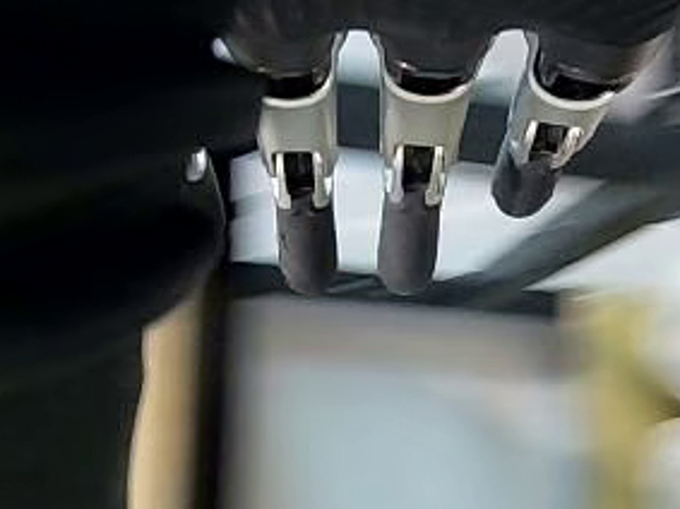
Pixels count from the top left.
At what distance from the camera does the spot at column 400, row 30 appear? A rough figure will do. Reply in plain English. About 3 inches from the camera.
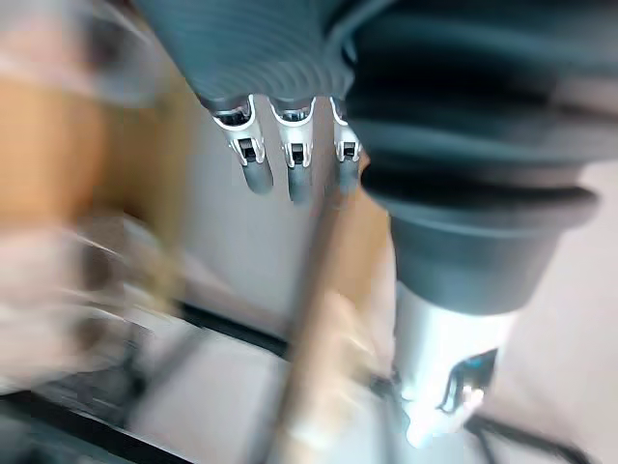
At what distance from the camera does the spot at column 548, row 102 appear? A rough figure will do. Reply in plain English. About 2 inches from the camera.
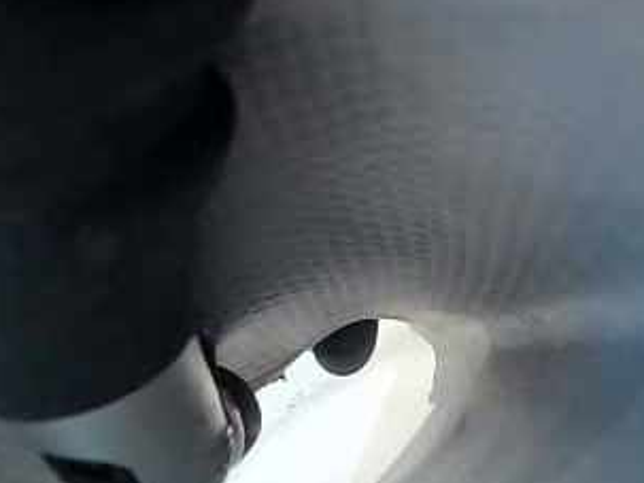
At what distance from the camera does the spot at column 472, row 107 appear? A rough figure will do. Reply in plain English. About 3 inches from the camera.
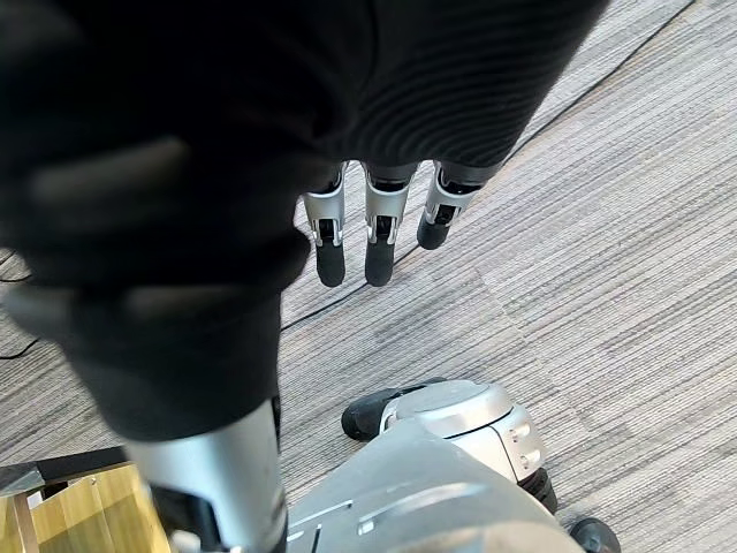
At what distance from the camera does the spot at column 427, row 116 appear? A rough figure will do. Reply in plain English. About 3 inches from the camera.
